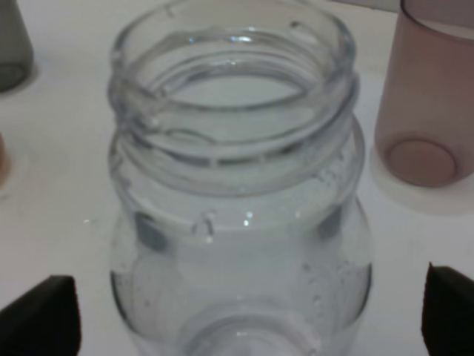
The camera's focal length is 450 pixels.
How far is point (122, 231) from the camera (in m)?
0.252
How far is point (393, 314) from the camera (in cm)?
21.3
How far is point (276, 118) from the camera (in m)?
0.324
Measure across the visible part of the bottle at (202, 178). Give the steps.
Actual size ≈ 15.3 cm
Endpoints: (112, 178), (358, 178)
Apparent size = 358 − 112 = 246 px
